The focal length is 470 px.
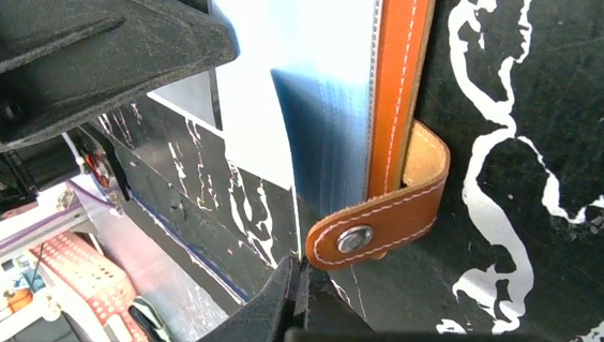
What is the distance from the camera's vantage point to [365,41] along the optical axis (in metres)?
0.119

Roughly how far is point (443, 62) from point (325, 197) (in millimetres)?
66

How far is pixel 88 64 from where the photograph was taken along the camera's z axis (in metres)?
0.150

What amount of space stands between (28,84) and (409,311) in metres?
0.152

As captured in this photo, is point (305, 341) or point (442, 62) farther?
point (442, 62)

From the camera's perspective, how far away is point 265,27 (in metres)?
0.144

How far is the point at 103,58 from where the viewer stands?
150mm

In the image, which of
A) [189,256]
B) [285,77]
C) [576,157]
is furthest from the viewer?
[189,256]

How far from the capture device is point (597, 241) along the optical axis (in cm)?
10.1

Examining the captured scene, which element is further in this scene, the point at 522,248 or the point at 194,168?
the point at 194,168

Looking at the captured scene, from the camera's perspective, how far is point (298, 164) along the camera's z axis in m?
0.165

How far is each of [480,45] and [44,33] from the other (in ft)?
0.398

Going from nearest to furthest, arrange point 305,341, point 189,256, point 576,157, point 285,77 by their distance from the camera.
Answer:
point 305,341, point 576,157, point 285,77, point 189,256

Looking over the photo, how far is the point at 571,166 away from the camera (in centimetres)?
9.8

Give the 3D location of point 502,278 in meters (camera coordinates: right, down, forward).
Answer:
(0.057, 0.031, 0.128)

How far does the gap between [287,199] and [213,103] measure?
2.05 inches

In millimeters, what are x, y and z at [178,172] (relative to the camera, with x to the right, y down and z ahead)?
(-81, 1, 312)

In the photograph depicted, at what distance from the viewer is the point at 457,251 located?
0.138 m

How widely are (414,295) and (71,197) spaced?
79.4 centimetres

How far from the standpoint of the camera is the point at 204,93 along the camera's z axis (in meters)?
0.201

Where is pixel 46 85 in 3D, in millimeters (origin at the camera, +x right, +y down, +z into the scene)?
(-80, -27, 152)

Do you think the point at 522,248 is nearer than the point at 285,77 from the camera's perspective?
Yes

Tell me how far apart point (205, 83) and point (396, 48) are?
0.103 m
